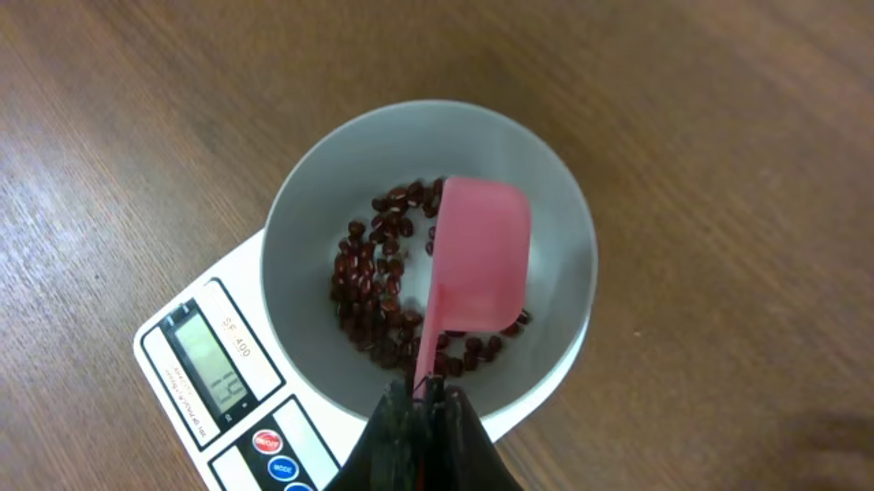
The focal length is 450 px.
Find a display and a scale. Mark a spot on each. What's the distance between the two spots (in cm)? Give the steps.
Display: at (198, 343), depth ≈ 22.4 cm
Scale: at (268, 437), depth ≈ 21.0 cm
Offset across the image ≈ 5.8 cm
Depth offset = 22.4 - 21.0 = 1.4 cm
Total distance = √(offset across the image² + depth offset²) = √(5.8² + 1.4²) = 6.0 cm
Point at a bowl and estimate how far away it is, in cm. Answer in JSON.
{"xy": [426, 141], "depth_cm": 18.7}
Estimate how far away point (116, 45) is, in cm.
29.8
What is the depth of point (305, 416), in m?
0.209
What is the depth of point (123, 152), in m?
0.277
